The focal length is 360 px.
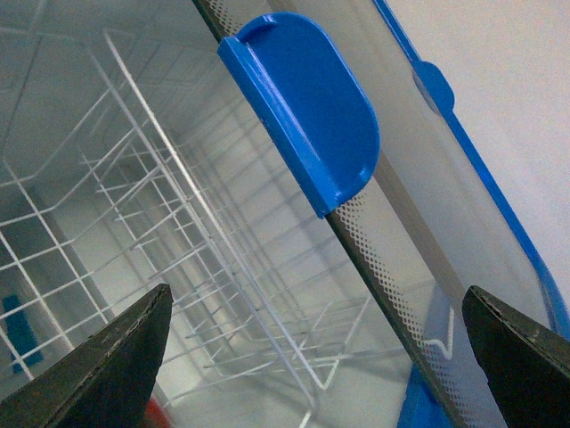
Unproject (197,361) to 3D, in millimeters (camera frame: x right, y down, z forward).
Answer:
(-132, 214, 528)

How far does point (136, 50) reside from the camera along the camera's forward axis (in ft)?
1.156

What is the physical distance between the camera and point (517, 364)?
7.7 cm

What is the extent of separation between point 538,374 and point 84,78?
403 mm

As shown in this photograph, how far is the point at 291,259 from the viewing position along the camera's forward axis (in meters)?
0.549

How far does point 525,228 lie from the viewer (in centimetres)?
48.9

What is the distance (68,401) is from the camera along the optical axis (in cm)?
6.1

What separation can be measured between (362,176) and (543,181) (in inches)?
17.48

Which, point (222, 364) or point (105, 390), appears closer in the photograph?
point (105, 390)

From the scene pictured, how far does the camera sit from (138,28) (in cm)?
33.0

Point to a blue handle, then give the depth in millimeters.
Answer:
[307,115], 150 millimeters

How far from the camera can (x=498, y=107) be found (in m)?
0.463

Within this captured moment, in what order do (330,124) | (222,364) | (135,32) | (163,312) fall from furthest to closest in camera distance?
(222,364) > (135,32) > (330,124) > (163,312)

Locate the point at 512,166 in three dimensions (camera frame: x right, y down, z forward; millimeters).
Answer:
(306, -70, 474)

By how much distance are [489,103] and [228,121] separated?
0.366 m

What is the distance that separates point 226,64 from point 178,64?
0.303 meters

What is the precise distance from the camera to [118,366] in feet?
0.241

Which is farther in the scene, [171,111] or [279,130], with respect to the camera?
[171,111]
